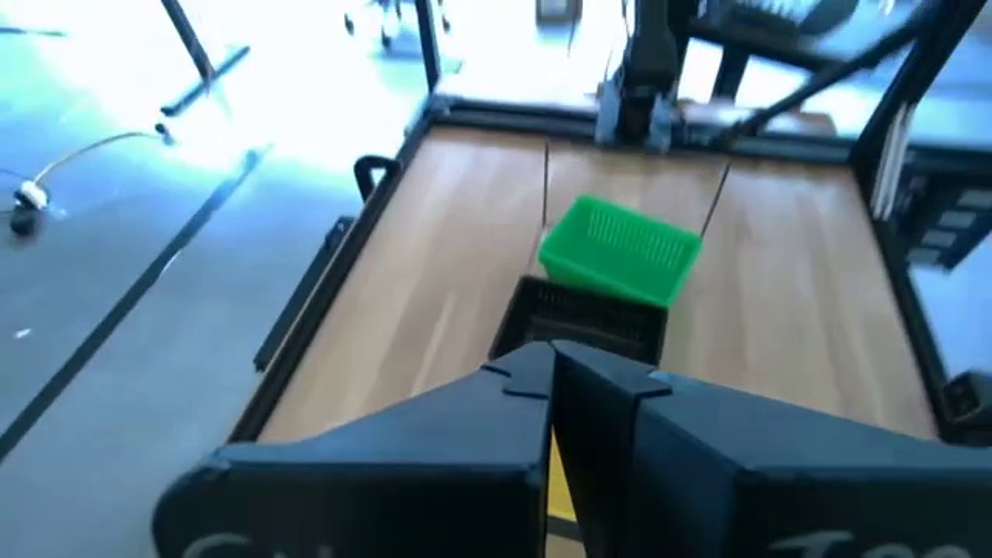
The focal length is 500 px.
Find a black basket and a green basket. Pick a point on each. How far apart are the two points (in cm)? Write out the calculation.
Black basket: pixel (552, 312), depth ≈ 56.8 cm
Green basket: pixel (617, 254), depth ≈ 64.9 cm
Difference in the image plane ≈ 11.6 cm
Depth difference = 64.9 - 56.8 = 8.1 cm
Straight-line distance = sqrt(difference in the image plane^2 + depth difference^2) = sqrt(11.6^2 + 8.1^2) = 14.1 cm
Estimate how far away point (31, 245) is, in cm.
175.3
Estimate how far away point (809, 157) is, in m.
0.779
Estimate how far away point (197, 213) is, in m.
1.844
